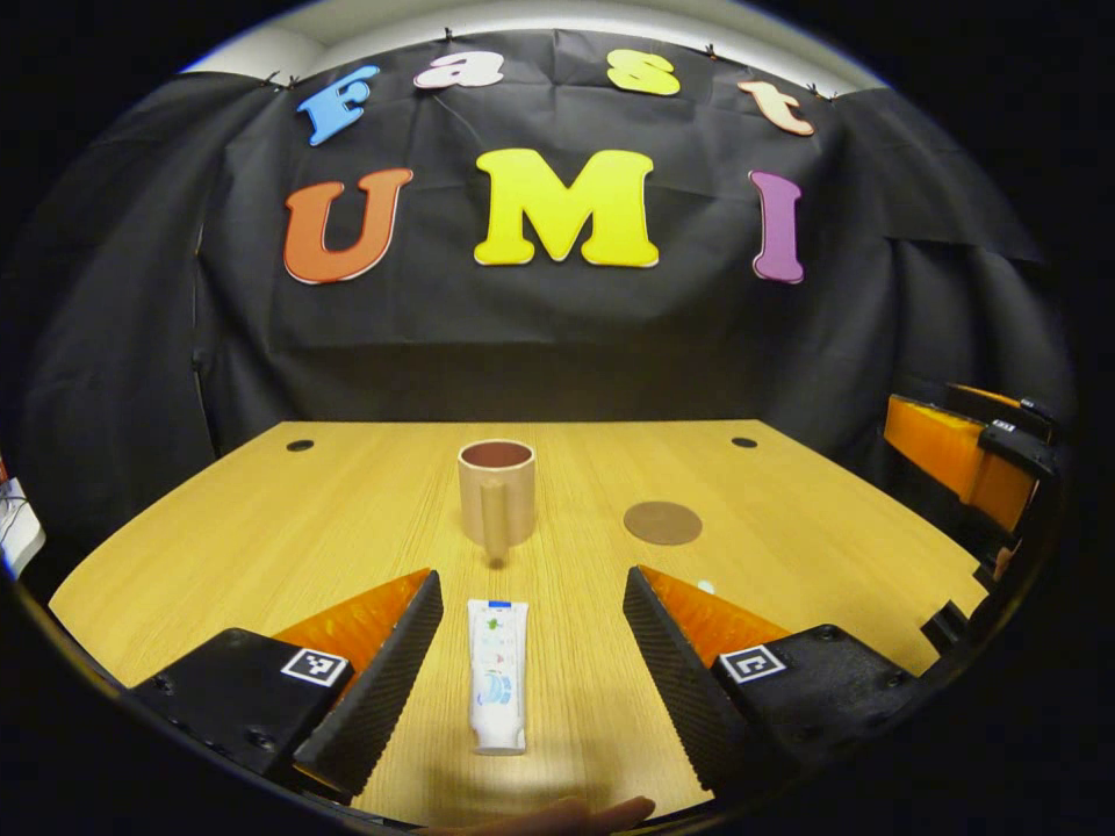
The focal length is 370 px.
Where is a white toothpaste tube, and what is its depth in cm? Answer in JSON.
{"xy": [496, 617], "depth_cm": 24.4}
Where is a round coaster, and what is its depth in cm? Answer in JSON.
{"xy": [661, 524], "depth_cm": 37.1}
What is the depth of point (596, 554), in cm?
32.8
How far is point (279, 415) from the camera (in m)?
0.659
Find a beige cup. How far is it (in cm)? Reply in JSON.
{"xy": [496, 512], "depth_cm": 29.5}
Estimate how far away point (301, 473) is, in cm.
46.2
